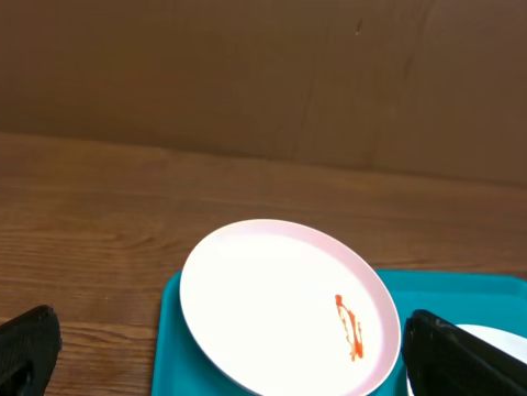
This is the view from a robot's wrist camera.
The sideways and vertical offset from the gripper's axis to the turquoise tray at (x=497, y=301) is 28.0 centimeters right and 18.8 centimeters down.
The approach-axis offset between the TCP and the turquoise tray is 21.6 centimeters.
